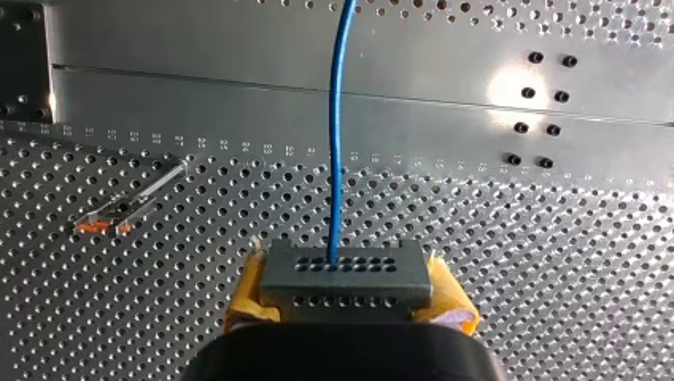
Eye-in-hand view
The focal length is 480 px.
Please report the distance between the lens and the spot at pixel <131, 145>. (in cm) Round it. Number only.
44
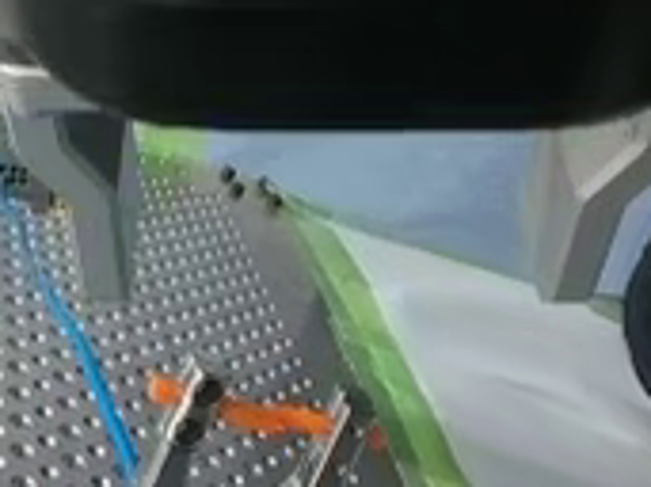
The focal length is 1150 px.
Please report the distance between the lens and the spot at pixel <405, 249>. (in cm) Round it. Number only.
88
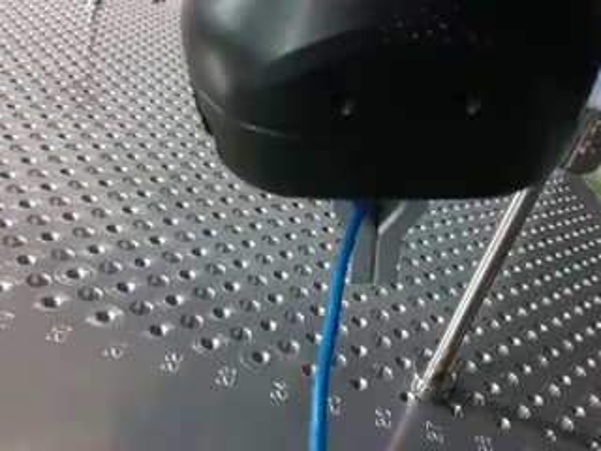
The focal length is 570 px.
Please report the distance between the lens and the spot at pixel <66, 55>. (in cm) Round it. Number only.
46
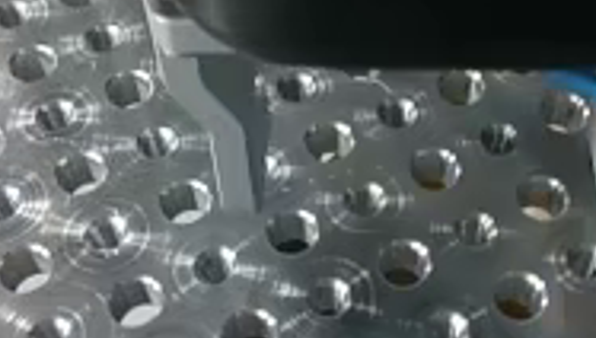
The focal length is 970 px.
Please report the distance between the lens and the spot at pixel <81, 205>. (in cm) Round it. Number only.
17
